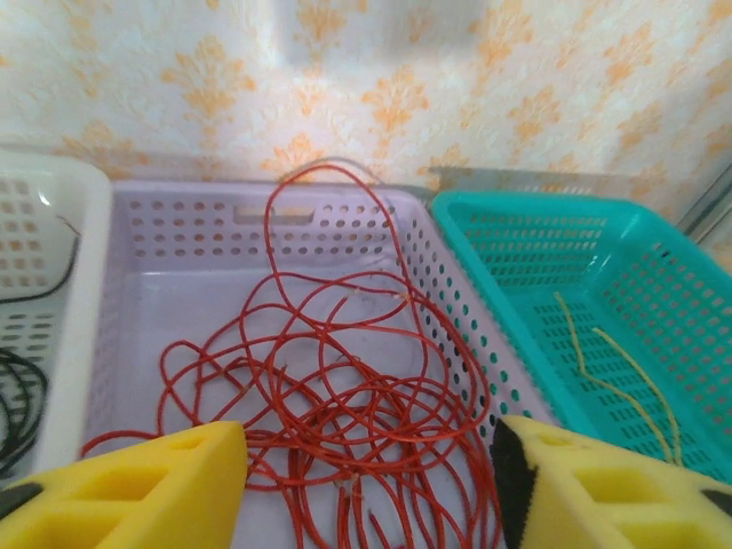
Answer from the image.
> How far must the jaws travel forward to reach the level of the white basket seen at (x=54, y=197) (centimeters)?
21.1 cm.
> Relative to the gripper, how far over to the left or right is the white basket seen at (x=54, y=197) (centimeters)?
20.3 cm left.
